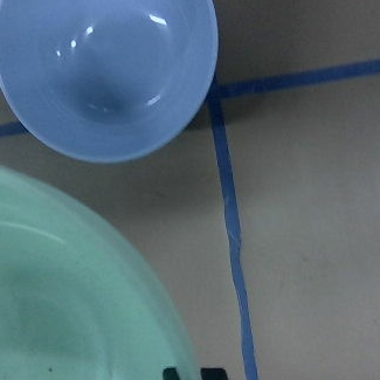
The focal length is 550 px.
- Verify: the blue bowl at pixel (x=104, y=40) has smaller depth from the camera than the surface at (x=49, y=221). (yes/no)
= no
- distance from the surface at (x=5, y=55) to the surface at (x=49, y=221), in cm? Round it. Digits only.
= 21
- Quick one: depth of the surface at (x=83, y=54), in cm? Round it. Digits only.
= 38
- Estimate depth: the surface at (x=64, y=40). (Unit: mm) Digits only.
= 376
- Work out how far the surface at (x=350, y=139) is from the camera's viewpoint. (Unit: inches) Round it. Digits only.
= 15
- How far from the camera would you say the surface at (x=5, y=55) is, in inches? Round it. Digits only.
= 14
